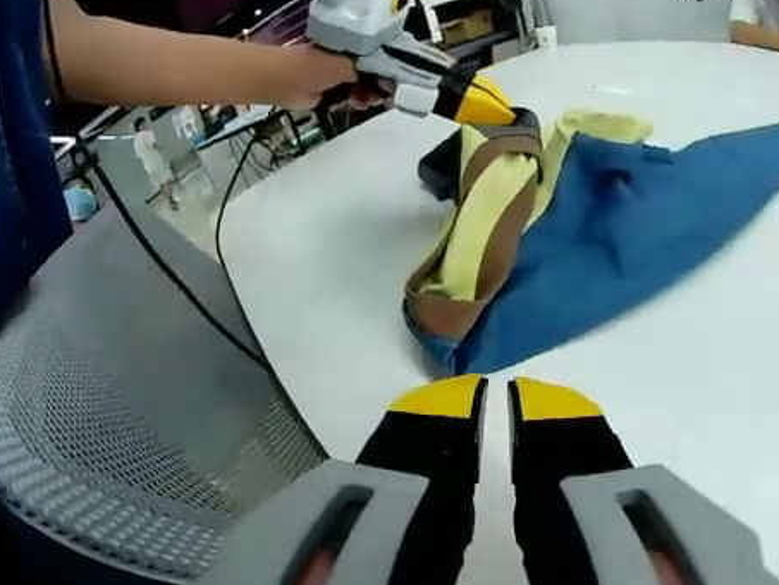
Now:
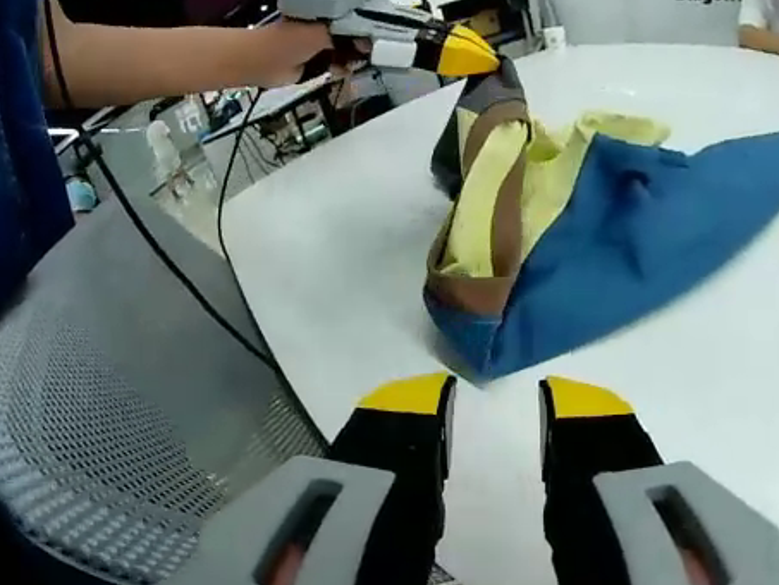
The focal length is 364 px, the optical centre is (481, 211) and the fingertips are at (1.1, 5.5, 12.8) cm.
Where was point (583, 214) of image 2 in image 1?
[565, 212]
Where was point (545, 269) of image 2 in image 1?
[526, 267]
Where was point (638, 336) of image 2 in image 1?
[619, 332]
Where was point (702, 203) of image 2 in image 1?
[687, 200]
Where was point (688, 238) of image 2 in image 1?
[672, 234]
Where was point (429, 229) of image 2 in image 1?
[417, 232]
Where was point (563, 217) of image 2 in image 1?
[544, 216]
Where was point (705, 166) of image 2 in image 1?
[691, 162]
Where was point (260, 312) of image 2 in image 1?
[254, 316]
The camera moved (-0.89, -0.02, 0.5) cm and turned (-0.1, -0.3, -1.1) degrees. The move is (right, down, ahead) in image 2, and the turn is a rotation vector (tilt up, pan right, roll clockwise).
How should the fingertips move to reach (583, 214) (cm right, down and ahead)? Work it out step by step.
Same point in image 1: (565, 212)
Lens distortion: too large to triangulate
Depth ≈ 24.1 cm
Right of the camera ≈ 7.0 cm
Down from the camera ≈ 0.2 cm
Offset = (right, down, depth) − fingertips = (7.0, 0.2, 24.1) − (1.1, 5.5, 12.8) = (5.9, -5.3, 11.3) cm
Between the fingers? no
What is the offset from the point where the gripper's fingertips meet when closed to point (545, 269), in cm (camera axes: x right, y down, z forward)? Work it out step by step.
Same point in image 1: (526, 267)
Lens distortion: too large to triangulate
Depth ≈ 22.6 cm
Right of the camera ≈ 4.1 cm
Down from the camera ≈ 3.7 cm
Offset = (right, down, depth) − fingertips = (4.1, 3.7, 22.6) − (1.1, 5.5, 12.8) = (3.0, -1.8, 9.8) cm
Between the fingers? no
